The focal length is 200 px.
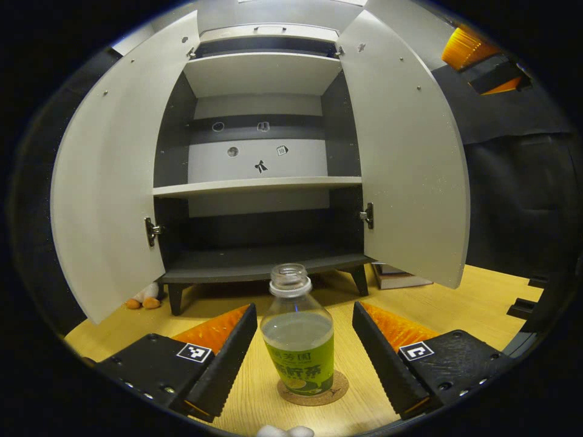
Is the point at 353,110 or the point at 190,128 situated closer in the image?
the point at 353,110

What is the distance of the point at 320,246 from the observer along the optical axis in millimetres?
541

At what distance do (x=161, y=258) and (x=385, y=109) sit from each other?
0.566 meters

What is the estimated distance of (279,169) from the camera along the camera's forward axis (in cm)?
63.6

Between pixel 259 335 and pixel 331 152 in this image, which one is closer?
pixel 259 335

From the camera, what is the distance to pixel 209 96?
55.0cm

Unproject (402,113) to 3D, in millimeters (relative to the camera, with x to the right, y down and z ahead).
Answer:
(186, -204, 245)

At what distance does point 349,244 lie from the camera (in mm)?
495

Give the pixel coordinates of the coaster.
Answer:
(314, 400)

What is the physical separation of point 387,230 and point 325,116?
53.2 cm

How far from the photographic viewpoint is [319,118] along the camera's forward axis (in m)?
0.652

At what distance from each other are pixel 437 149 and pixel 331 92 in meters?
0.513

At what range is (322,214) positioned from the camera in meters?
0.649

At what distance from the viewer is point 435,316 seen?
28.5 centimetres

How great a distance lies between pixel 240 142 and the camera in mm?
600

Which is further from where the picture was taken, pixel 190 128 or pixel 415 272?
pixel 190 128

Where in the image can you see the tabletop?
[481,310]

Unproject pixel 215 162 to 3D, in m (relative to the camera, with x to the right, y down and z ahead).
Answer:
(-0.255, -0.209, 0.588)

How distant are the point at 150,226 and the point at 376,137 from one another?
1.596 ft
